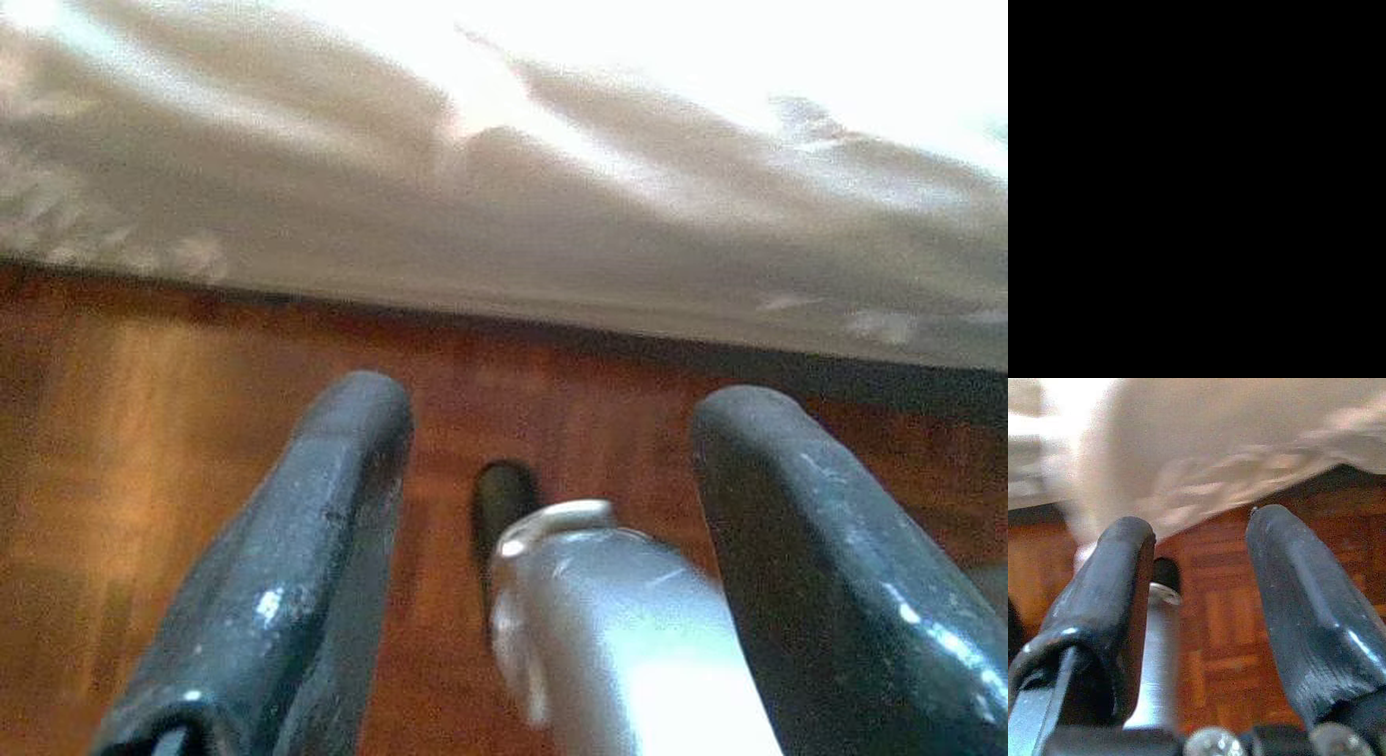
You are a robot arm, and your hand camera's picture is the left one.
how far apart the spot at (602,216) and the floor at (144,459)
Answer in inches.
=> Close to 23in.
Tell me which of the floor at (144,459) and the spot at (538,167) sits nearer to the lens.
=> It looks like the spot at (538,167) is nearer.
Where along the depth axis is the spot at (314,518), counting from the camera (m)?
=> About 0.06m from the camera.
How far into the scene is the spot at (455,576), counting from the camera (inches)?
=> The depth is 26in.
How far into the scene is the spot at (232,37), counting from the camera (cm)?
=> Maybe 23cm.
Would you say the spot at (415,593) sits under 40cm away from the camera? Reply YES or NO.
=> NO
